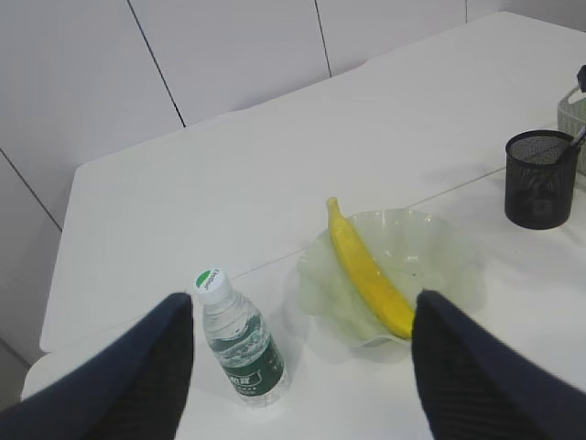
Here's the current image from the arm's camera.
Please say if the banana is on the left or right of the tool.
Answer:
right
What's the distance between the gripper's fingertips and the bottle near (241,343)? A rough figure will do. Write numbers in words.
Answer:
thirty-three centimetres
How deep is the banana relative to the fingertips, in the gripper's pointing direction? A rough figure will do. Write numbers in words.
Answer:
thirty-five centimetres
